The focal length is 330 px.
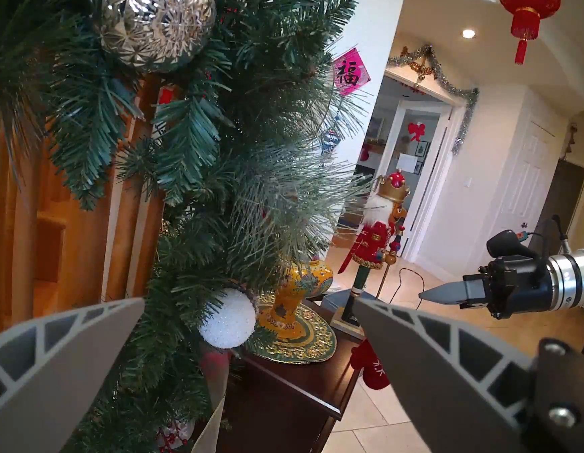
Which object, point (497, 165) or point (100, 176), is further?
point (497, 165)

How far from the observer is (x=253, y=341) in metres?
0.437

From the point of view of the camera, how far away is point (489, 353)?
7.3 centimetres

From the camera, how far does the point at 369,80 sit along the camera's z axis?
6.385 feet

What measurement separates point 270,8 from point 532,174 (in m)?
4.522

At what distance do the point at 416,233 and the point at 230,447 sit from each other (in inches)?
158.58

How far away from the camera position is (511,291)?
410mm

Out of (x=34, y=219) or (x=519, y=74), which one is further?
(x=519, y=74)

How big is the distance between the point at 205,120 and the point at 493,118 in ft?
13.870

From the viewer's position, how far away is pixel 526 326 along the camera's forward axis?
3.236 meters

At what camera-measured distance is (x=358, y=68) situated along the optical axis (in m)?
1.894

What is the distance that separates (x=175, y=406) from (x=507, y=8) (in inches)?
103.42

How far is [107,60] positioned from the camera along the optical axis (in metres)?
0.191

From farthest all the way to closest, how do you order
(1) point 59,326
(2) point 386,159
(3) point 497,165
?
(2) point 386,159 > (3) point 497,165 > (1) point 59,326

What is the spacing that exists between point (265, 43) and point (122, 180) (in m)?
0.152

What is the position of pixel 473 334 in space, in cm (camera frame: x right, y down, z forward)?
(4.4, 2.6, 7.8)

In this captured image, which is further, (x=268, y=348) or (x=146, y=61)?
(x=268, y=348)

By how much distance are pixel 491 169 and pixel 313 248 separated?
3.969 metres

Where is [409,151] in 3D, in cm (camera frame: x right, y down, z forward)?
(158.0, -98.6, 439.5)

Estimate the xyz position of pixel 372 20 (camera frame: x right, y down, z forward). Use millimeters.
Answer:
(497, -1205, 1831)

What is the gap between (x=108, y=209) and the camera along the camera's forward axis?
25.1 centimetres

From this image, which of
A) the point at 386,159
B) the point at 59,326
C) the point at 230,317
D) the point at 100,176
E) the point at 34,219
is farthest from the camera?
the point at 386,159

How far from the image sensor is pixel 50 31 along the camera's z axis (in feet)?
0.492
